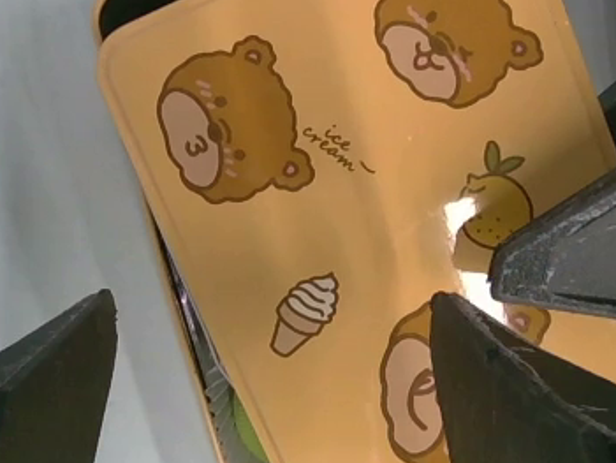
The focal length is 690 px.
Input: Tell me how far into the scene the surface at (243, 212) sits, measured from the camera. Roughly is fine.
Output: approx. 18 centimeters
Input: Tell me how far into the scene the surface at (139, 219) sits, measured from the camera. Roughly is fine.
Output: approx. 23 centimeters
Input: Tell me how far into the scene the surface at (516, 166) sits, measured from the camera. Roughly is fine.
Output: approx. 18 centimeters
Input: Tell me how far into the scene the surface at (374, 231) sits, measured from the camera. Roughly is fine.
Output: approx. 18 centimeters
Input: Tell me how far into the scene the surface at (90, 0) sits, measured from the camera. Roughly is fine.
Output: approx. 23 centimeters
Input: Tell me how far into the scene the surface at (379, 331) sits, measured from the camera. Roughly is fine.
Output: approx. 18 centimeters
